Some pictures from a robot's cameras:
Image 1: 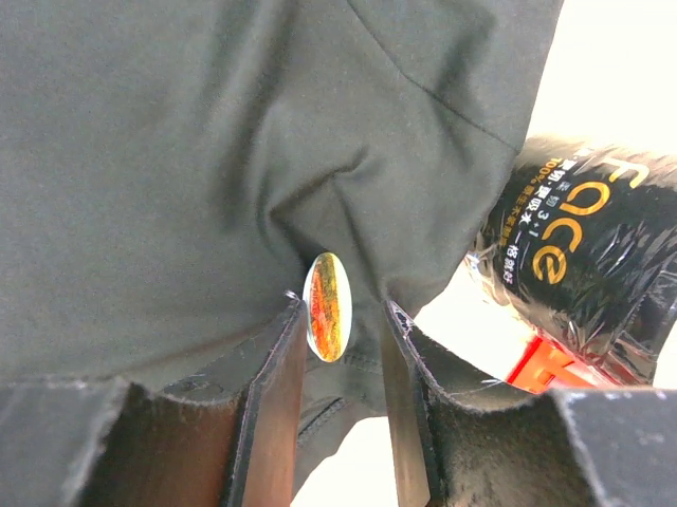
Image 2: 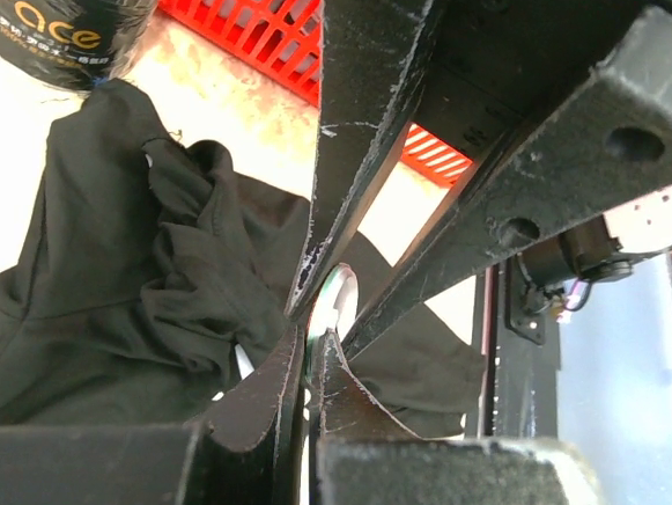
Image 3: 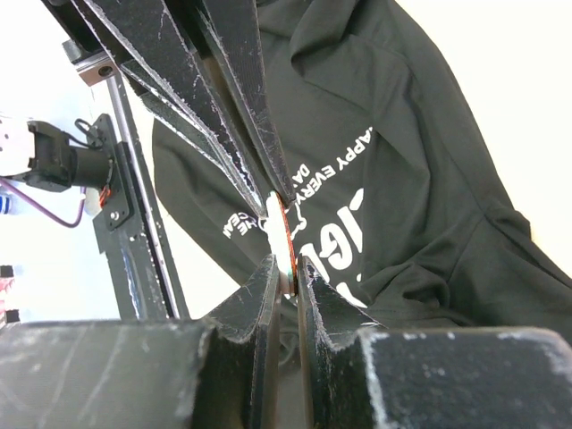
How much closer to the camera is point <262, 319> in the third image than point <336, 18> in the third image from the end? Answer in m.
0.062 metres
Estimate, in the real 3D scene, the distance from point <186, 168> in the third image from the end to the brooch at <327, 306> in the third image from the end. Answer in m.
0.077 metres
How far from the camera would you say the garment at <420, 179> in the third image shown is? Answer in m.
0.297 metres
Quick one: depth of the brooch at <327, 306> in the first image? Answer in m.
0.174 metres
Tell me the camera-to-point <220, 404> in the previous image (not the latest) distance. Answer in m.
0.085 metres
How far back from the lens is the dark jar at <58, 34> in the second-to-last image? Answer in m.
0.263 metres
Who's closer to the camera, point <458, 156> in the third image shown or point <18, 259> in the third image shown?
Point <458, 156> in the third image shown
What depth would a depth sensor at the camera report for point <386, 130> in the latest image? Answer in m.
0.308 metres
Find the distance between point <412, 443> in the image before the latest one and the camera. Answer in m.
0.033 metres
